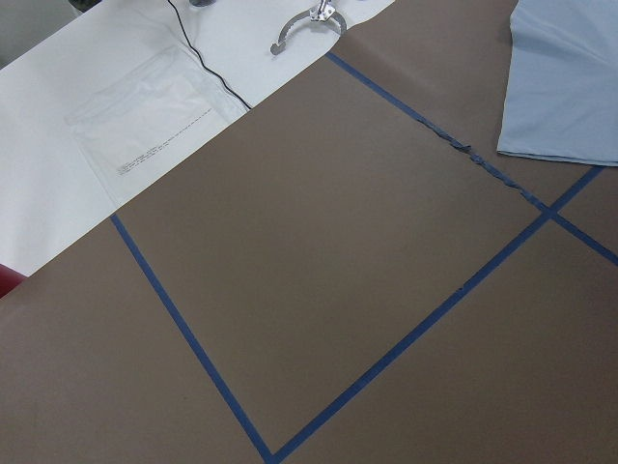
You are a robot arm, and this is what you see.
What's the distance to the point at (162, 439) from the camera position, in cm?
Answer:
Estimated at 48.0 centimetres.
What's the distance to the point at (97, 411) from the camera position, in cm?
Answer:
Estimated at 51.0 centimetres.
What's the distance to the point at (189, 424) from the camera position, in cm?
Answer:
Estimated at 48.1 centimetres.
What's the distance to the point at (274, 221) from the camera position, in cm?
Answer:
Estimated at 57.4 centimetres.
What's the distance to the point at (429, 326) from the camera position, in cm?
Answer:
Estimated at 47.5 centimetres.
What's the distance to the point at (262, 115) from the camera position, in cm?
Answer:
Estimated at 66.0 centimetres.
